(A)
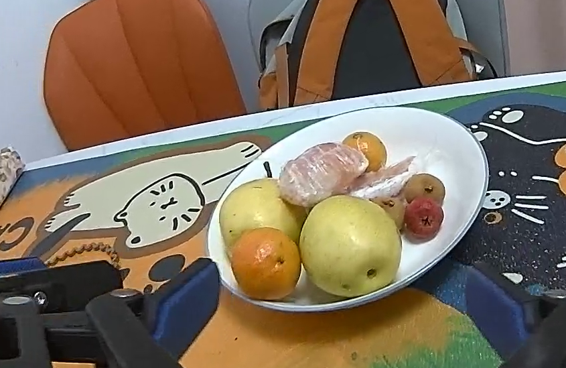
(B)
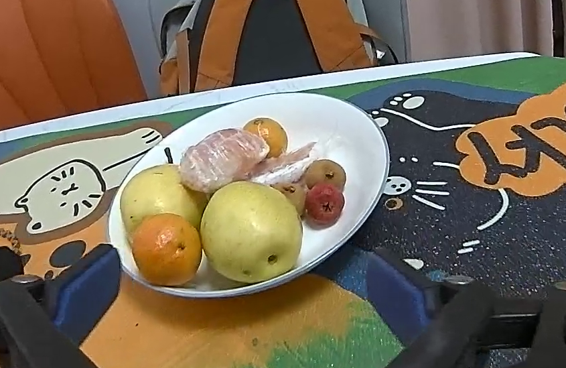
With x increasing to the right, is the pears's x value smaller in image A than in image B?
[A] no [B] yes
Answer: [A] no
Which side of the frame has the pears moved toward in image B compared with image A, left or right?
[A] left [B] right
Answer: [A] left
